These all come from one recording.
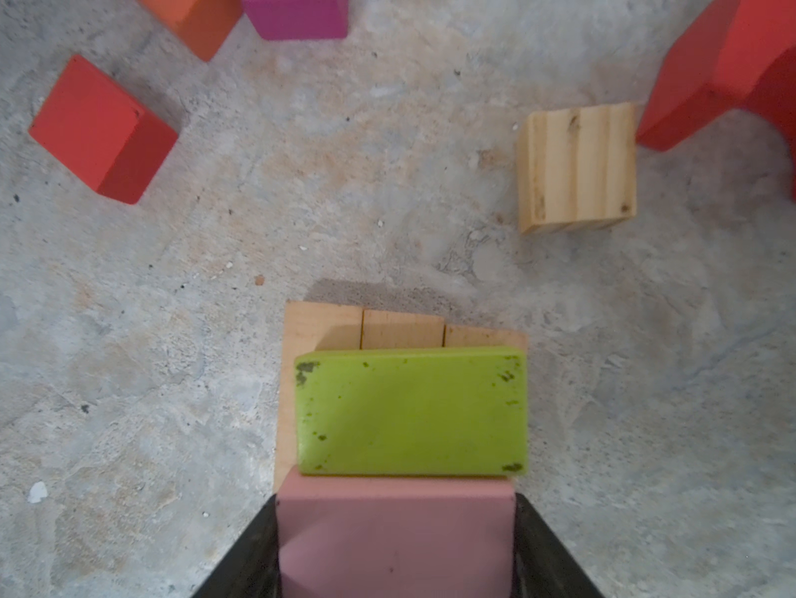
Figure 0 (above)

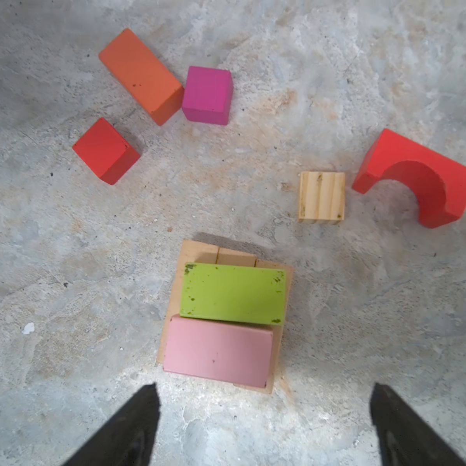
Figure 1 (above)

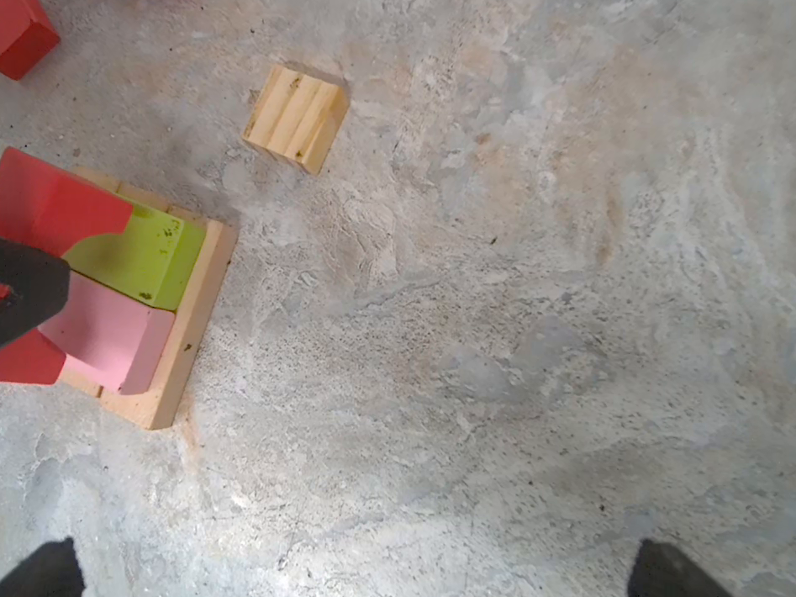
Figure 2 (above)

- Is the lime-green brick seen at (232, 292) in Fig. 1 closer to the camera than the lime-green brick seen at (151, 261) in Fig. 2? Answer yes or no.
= yes
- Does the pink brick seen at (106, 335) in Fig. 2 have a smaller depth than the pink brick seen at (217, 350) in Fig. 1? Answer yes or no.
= no
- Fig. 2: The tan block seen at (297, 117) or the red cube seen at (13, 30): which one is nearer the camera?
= tan block
